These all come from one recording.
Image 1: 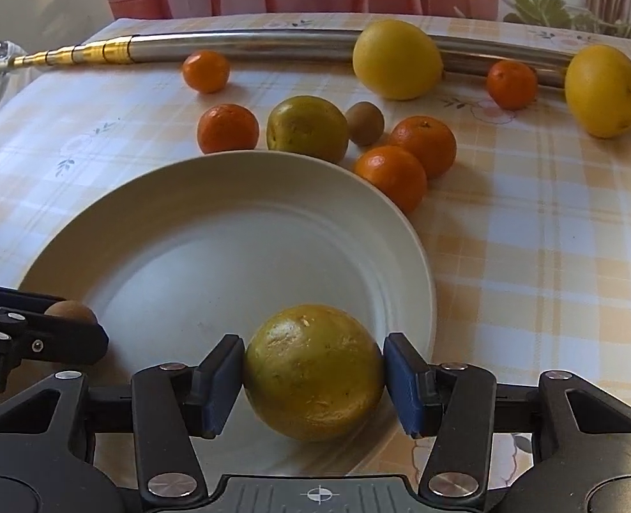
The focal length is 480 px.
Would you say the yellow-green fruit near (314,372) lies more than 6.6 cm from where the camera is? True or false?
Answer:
true
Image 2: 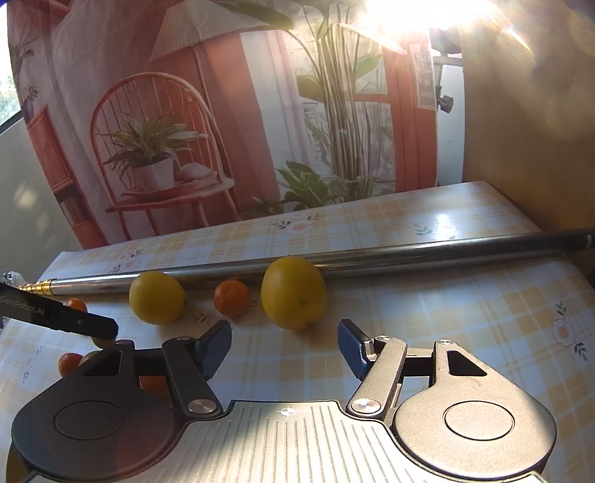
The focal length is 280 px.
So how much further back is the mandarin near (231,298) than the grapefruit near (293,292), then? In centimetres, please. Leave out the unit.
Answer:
4.4
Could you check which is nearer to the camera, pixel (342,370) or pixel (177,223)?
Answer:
pixel (342,370)
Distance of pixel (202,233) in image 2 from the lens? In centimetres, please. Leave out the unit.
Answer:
41.7
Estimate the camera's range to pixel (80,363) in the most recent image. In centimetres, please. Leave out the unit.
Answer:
20.6
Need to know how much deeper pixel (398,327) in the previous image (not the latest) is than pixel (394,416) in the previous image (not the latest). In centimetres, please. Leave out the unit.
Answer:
5.5
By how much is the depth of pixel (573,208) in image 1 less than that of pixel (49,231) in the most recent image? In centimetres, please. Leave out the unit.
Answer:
71.4
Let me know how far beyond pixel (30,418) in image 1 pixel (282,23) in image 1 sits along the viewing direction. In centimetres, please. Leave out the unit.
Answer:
38.3
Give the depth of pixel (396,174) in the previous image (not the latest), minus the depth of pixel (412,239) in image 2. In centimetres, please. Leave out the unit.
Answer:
-7.0
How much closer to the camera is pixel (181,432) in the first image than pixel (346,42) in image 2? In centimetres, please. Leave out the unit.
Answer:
33.9
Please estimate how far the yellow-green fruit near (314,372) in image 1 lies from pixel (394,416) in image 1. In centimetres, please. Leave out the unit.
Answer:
2.9
